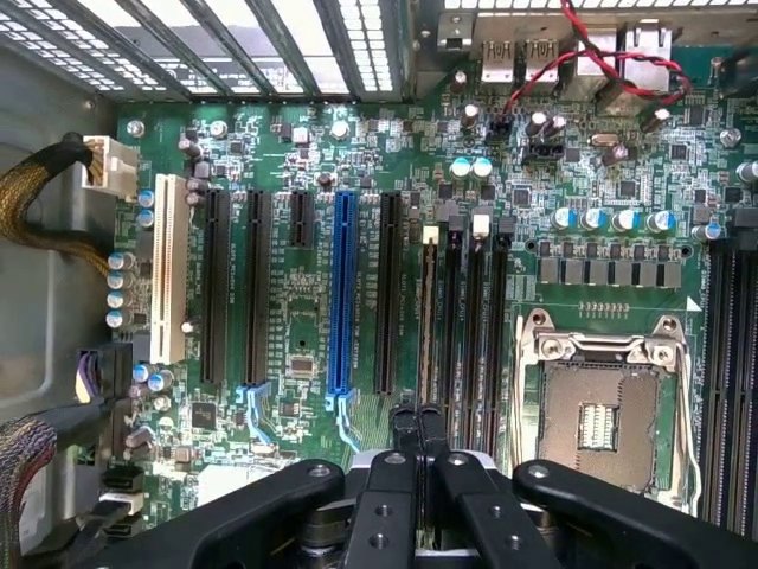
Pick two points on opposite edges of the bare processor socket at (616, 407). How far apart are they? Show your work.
True size ≈ 7.5 cm
Edge pixels: (510, 402), (689, 412)
Apparent size = √((689 - 510)² + (412 - 402)²) = 179 px
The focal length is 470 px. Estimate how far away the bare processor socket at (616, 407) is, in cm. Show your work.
Distance from the camera = focal length · true size / apparent size = 470 · 7.5 / 179 = 19.7 cm
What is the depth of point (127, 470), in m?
0.23
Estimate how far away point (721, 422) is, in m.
0.20
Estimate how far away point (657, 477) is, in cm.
20.3
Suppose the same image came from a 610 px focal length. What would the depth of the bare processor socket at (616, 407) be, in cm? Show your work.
Distance from the camera = focal length · true size / apparent size = 610 · 7.5 / 179 = 25.6 cm
